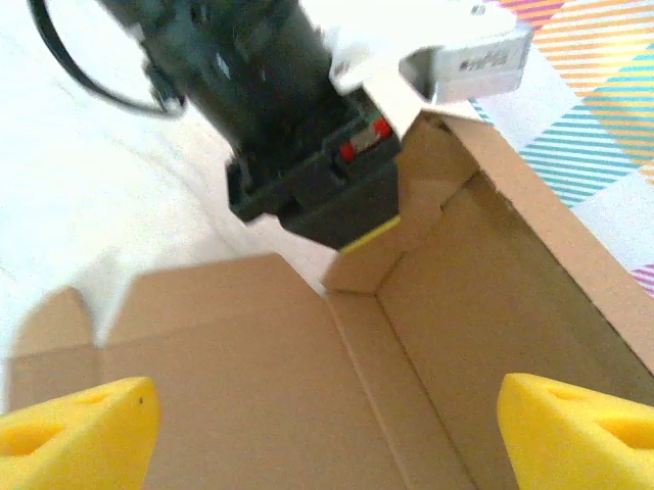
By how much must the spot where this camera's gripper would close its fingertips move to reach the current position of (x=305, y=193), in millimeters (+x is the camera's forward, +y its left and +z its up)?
(59, 8, 55)

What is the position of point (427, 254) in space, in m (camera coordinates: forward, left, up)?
(0.247, -0.065, -0.005)

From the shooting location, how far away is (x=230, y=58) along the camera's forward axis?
0.132 m

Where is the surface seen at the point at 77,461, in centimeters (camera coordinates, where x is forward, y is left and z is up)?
(6.6, 4.0, -3.6)

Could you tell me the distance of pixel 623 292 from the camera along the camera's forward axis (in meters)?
0.144

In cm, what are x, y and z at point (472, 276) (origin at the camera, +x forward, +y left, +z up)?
(21.8, -8.2, -1.6)

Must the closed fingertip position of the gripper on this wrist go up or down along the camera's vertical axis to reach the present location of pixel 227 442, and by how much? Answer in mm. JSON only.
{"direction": "down", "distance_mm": 75}

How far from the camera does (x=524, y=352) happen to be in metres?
0.197

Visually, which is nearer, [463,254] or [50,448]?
[50,448]

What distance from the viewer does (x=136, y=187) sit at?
274mm

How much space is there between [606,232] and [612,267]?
0.339m

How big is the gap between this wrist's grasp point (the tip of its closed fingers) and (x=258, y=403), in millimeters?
164

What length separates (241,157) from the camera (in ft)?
0.549

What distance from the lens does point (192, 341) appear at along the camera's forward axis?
0.243 metres

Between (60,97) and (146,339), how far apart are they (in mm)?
189

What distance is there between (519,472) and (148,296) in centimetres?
21.8

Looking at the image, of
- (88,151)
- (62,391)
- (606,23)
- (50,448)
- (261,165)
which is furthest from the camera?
(606,23)

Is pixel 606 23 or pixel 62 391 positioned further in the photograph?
pixel 606 23

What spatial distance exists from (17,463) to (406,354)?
259mm

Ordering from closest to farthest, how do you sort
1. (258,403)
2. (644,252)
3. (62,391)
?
(62,391) < (258,403) < (644,252)

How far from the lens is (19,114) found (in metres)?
0.267

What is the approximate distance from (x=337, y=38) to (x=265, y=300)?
169mm

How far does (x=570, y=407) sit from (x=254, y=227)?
0.803ft

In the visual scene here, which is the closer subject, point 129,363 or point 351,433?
point 129,363

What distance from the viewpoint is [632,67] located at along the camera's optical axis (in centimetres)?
37.0

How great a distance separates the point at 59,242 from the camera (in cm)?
24.0

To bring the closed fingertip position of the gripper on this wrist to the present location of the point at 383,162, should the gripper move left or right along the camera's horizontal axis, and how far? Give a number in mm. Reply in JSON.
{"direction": "right", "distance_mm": 22}
